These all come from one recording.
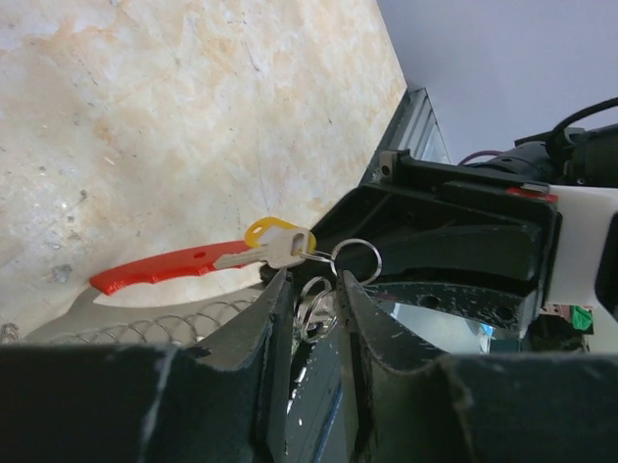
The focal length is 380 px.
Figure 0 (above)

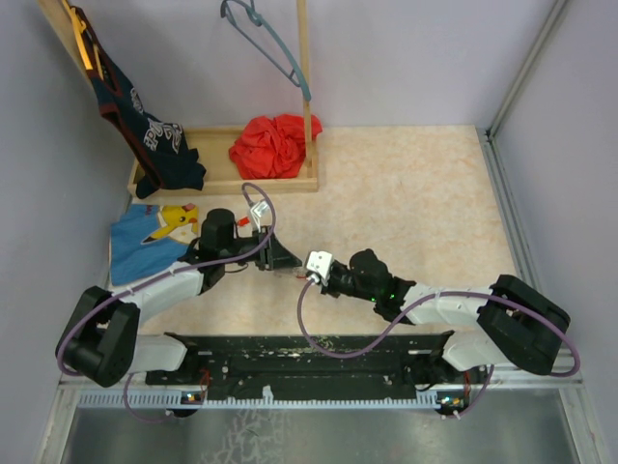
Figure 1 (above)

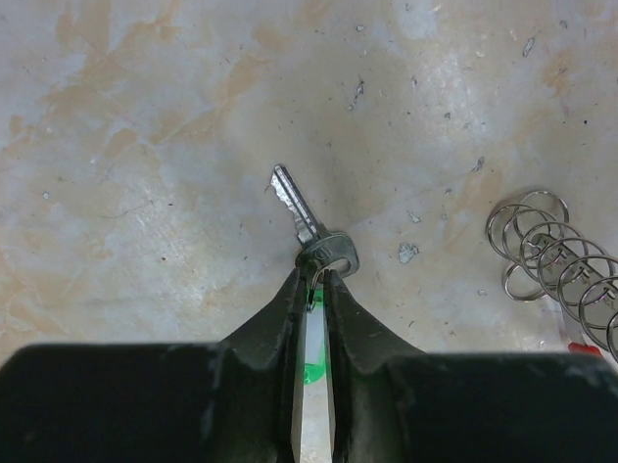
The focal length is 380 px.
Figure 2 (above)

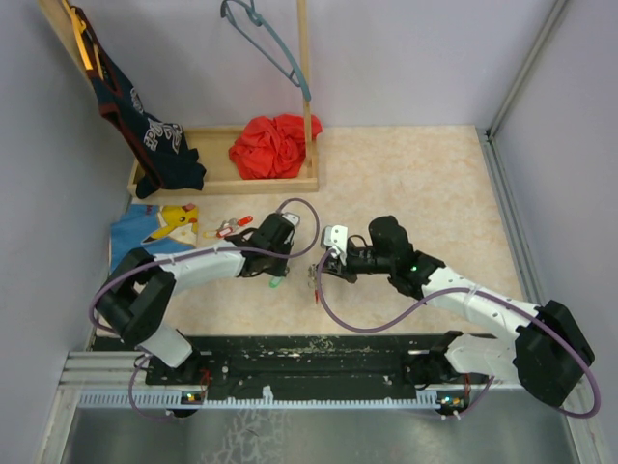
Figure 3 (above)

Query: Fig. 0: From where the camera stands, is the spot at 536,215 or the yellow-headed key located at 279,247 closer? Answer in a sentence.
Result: The closer one is the spot at 536,215.
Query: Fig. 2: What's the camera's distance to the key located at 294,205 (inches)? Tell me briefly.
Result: Around 5.8 inches.
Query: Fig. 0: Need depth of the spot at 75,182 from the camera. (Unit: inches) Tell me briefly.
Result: Roughly 8.2 inches from the viewpoint.
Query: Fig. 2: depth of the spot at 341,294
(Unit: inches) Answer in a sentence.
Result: It's 4.6 inches away.
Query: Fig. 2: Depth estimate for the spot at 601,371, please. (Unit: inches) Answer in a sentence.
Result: That's 1.3 inches.
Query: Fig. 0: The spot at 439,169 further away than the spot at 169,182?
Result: no
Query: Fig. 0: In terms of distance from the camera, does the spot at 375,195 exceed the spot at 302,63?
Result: no
